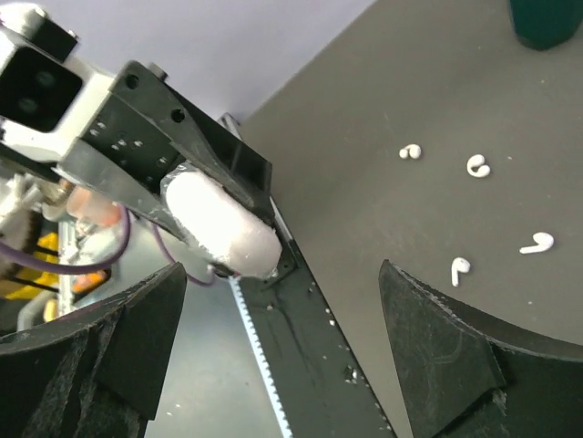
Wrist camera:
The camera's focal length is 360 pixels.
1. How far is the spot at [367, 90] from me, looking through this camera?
Depth: 57.4 cm.
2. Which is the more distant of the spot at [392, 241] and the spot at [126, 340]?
Looks like the spot at [392, 241].
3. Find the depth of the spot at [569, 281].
The spot at [569, 281] sits about 34.5 cm away.
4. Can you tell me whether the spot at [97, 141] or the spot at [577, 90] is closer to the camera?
It looks like the spot at [97, 141] is nearer.
